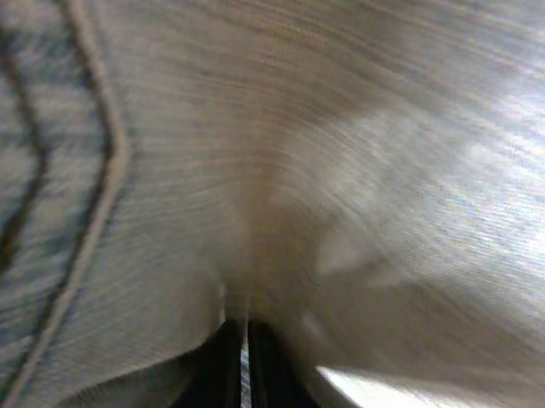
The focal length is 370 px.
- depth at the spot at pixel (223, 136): 79mm
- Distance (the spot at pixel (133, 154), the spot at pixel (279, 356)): 52mm
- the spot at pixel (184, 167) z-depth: 81mm
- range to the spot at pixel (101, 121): 75mm
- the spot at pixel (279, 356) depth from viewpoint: 72mm
